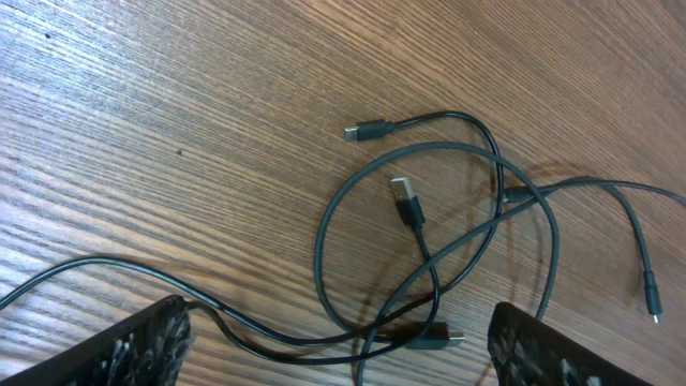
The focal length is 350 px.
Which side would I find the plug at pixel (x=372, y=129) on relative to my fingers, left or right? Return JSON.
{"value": "right"}

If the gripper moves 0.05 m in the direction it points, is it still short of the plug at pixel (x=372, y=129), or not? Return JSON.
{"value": true}

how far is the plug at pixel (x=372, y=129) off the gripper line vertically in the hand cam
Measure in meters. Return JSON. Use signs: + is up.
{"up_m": 0.020}

